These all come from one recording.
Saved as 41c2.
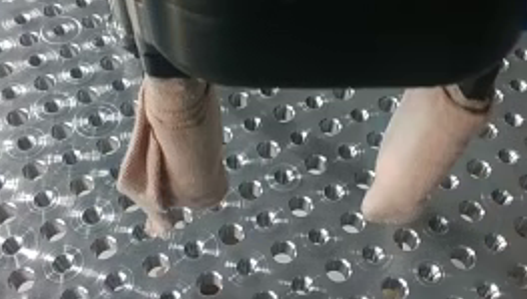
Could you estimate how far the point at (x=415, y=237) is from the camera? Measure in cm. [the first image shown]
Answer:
22.1 cm
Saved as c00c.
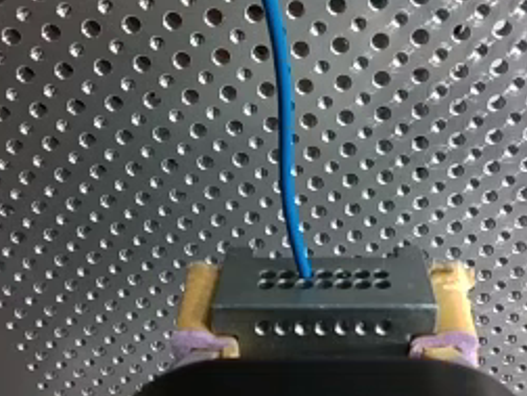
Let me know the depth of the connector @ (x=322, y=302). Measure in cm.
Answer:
11.0 cm
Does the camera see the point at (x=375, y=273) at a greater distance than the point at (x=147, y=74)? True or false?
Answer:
false
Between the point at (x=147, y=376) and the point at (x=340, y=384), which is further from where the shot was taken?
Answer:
the point at (x=147, y=376)
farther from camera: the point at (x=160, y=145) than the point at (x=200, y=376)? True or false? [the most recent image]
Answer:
true
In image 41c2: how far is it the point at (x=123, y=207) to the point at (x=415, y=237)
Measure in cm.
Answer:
10.8 cm
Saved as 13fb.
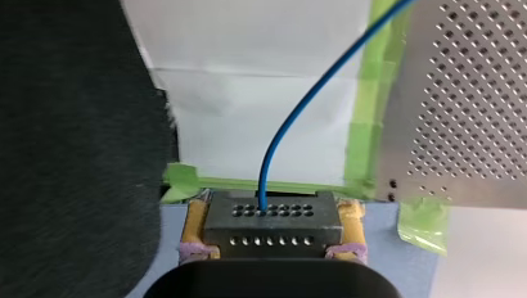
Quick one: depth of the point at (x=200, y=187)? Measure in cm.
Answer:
66.9 cm
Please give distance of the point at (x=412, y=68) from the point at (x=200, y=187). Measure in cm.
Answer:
38.9 cm
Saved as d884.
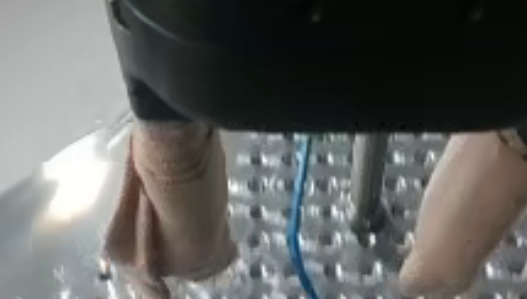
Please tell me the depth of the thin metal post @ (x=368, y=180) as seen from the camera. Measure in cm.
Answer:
27.5 cm
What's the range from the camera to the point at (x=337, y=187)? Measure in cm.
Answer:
30.6 cm
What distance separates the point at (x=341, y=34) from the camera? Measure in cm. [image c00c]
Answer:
30.9 cm
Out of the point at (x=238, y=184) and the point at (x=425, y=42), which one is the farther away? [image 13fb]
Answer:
the point at (x=238, y=184)
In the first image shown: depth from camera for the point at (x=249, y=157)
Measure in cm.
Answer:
24.0 cm
